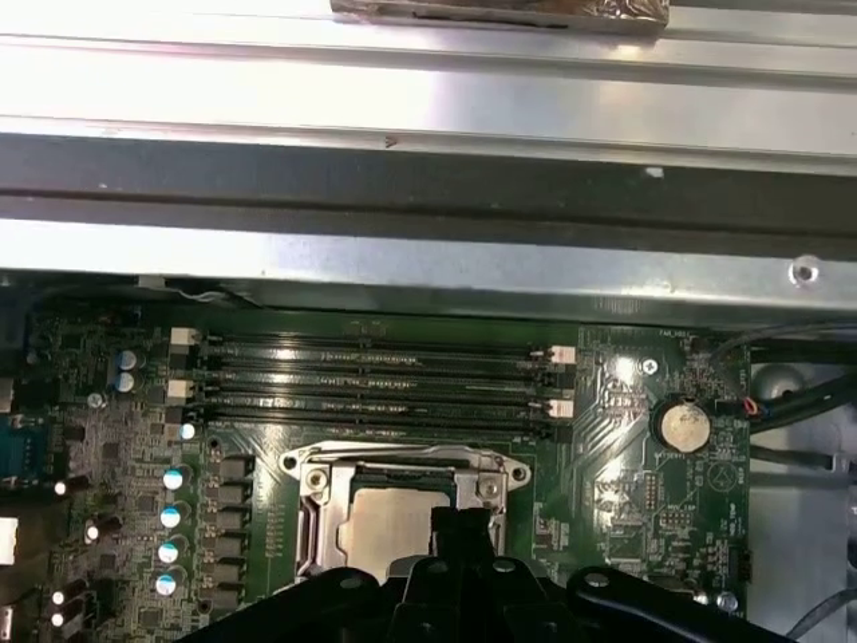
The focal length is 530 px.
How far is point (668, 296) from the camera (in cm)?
7.3
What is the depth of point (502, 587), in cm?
10.6
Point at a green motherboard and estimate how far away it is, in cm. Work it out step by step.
Position in the image: (185, 411)
Opposite edges: (29, 475), (748, 464)
Span in pixels = √((748 − 29)² + (475 − 464)²) = 719 px
Physical span ≈ 29.6 cm
Depth = focal length × physical span ÷ span in pixels = 530 × 29.6 ÷ 719 = 21.8 cm
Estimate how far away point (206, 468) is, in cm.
21.7
